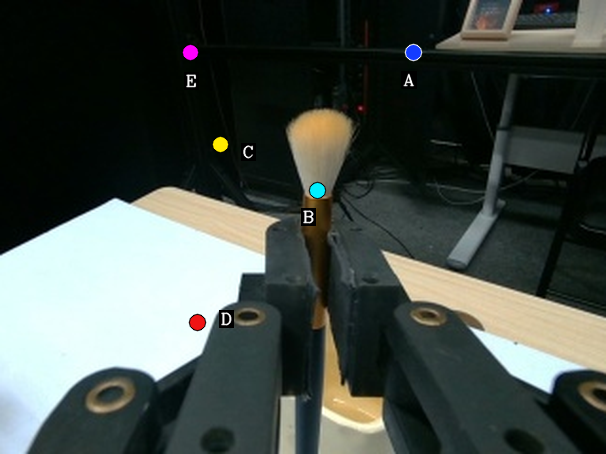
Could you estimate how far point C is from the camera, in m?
1.669 meters
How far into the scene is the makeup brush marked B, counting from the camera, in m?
0.095 meters
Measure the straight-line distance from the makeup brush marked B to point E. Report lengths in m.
1.513 meters
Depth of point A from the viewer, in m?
0.979 meters
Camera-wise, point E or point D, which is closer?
point D
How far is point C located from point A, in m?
0.916 meters
